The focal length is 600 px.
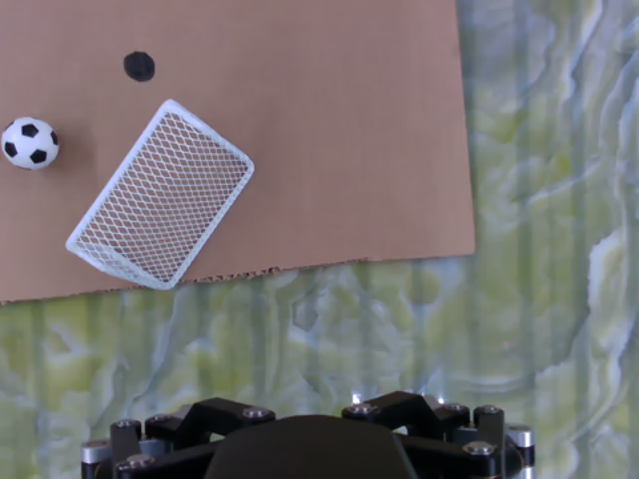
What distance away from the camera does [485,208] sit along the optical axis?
0.447 m

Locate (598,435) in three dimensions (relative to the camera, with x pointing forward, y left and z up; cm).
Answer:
(45.1, -20.8, -14.7)

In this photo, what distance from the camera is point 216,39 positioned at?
0.434 metres

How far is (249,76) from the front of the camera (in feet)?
1.427

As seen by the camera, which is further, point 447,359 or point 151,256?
point 447,359

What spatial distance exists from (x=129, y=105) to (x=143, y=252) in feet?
0.356

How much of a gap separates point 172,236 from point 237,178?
6.1cm

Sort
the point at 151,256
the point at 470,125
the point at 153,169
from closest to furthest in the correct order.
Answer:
1. the point at 153,169
2. the point at 151,256
3. the point at 470,125

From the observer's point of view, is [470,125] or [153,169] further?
[470,125]

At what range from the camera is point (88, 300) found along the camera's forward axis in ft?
1.442

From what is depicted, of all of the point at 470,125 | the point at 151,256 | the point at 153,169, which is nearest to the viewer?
the point at 153,169

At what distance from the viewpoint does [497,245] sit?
0.448 metres

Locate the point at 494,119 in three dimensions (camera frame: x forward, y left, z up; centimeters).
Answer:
(44.7, -12.9, 8.9)

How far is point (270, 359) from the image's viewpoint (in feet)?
1.462

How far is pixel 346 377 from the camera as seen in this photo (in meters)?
0.447

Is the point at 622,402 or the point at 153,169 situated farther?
the point at 622,402

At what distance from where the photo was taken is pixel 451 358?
1.469ft

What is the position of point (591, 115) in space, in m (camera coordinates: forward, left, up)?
(0.449, -0.201, 0.092)

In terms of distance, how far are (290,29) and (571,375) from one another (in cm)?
32.8

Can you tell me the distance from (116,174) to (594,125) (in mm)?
340

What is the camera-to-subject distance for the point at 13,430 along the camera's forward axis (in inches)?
17.34

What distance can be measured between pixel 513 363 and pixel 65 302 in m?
0.333

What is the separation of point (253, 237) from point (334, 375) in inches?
4.70
